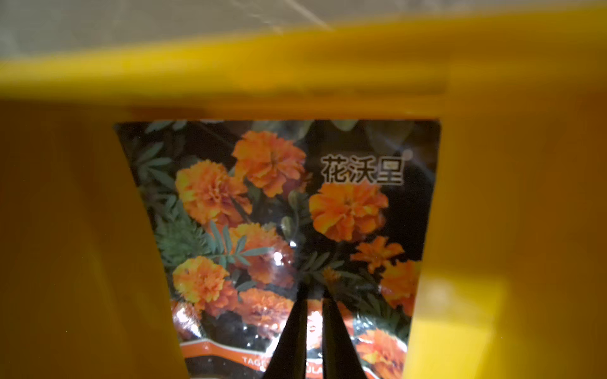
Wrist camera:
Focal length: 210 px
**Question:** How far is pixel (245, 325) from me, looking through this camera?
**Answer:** 11.8 cm.

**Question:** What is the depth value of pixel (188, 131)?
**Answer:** 9.3 cm.

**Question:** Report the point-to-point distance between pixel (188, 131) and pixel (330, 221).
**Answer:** 7.4 cm.

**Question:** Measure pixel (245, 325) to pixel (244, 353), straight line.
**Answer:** 1.9 cm.

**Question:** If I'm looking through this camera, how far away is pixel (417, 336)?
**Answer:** 11.3 cm.

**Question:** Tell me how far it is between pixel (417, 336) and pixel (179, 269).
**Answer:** 13.2 cm.

